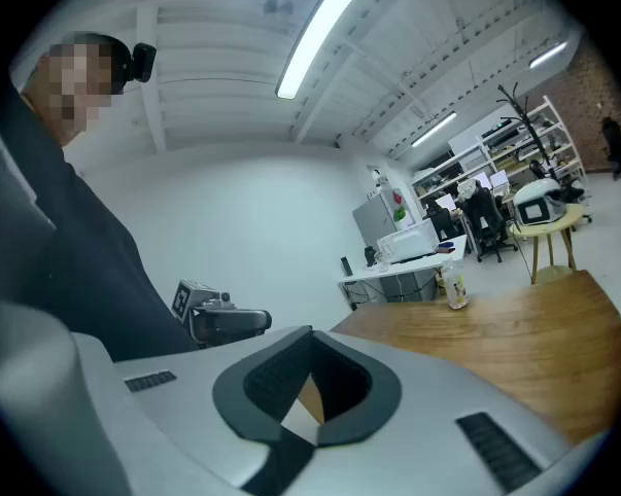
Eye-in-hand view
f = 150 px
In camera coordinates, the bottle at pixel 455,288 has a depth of 40.2 centimeters.
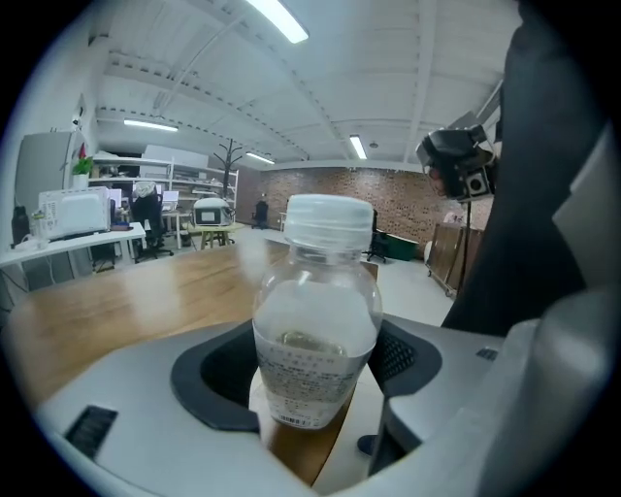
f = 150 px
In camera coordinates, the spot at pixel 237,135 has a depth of 329.1 centimeters.
